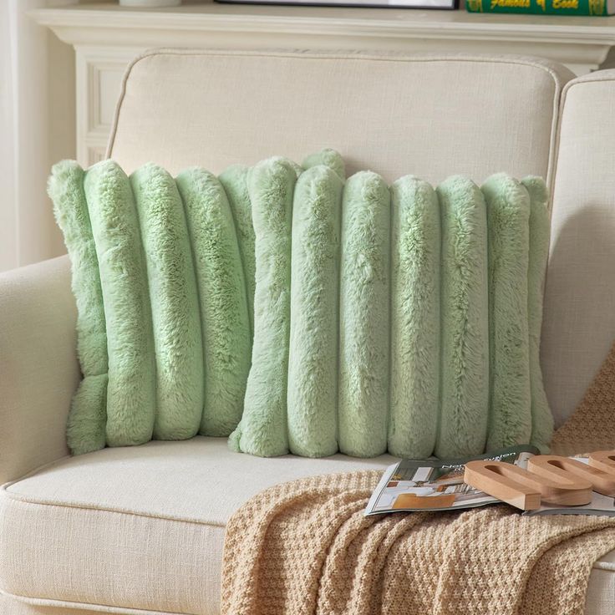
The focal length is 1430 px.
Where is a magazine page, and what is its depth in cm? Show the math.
Pixel: (435, 483)
Edges: (370, 500), (537, 453)
Size in the image = sqrt((537 - 370)^2 + (500 - 453)^2) = 173 px
Actual size: about 23.0 cm
Depth = focal length * actual size / size in the image = 1430 * 23.0 / 173 = 190.1 cm
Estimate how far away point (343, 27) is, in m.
2.655
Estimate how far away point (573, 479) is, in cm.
186.7
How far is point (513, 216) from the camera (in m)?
2.094
